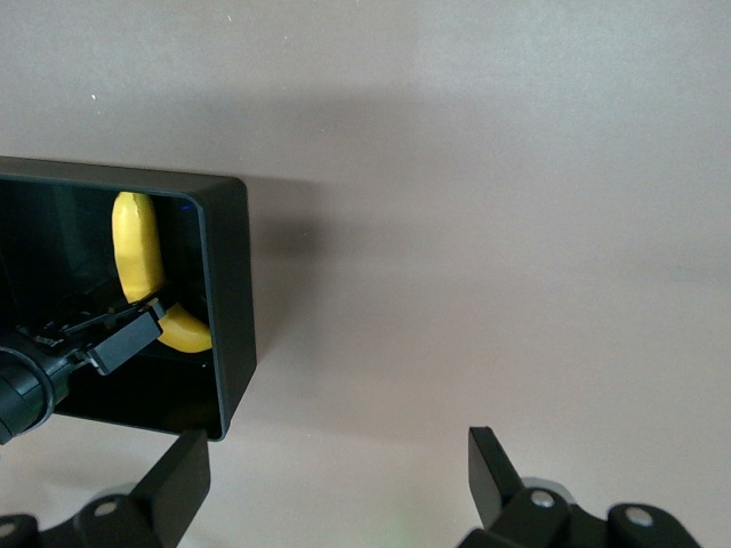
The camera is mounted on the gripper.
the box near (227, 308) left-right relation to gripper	left
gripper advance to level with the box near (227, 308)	237 millimetres
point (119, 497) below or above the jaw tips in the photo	below
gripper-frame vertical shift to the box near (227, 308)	up: 3 millimetres
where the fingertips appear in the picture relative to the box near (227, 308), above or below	below
